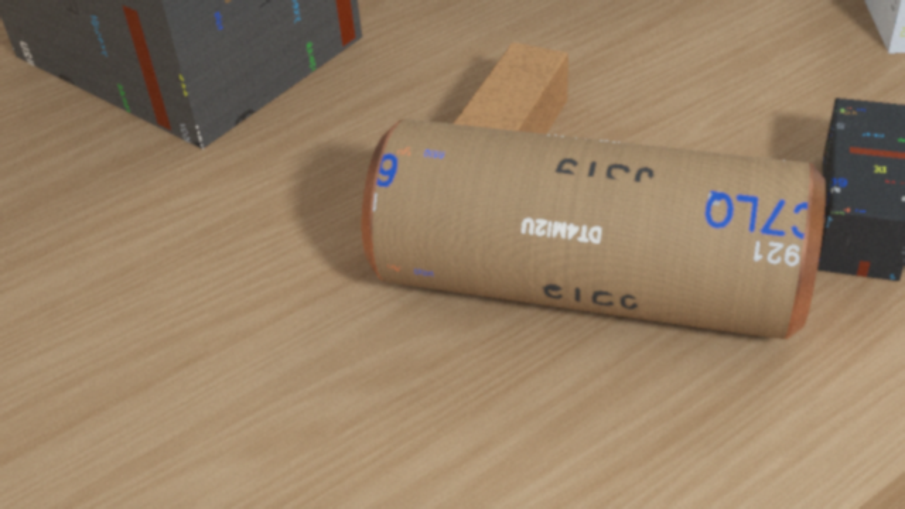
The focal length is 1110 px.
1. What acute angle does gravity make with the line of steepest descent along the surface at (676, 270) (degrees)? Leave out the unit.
20
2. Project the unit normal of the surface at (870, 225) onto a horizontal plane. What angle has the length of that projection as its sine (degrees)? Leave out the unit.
90
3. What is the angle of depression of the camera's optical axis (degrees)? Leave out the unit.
43
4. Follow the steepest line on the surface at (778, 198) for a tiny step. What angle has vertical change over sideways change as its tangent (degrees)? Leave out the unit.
16
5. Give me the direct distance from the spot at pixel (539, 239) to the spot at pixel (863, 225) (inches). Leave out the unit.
4.1
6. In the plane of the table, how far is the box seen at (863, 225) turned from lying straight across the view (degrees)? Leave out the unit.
75
